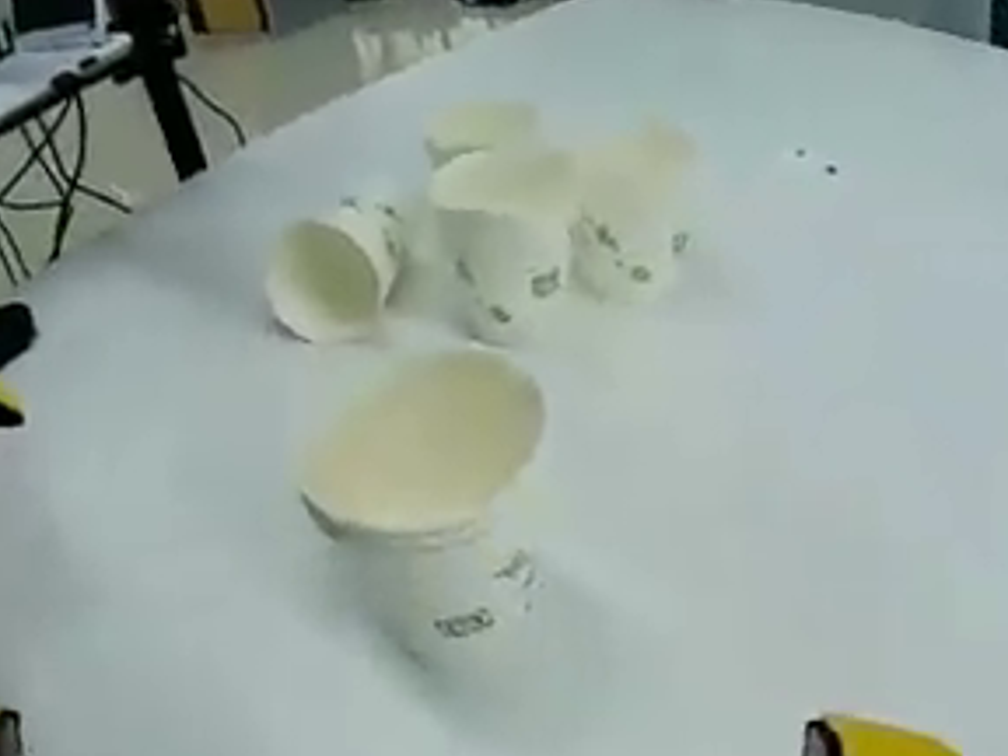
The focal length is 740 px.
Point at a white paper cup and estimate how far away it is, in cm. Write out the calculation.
Location: (337, 260)
Endpoints: (310, 341), (357, 202)
Size in pixels = √((357 - 310)² + (341 - 202)²) = 147 px
Real size ≈ 8.3 cm
Depth = focal length × real size / size in pixels = 740 × 8.3 / 147 = 41.8 cm
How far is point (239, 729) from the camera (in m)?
0.241
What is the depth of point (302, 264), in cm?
39.9
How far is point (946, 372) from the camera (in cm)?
30.1
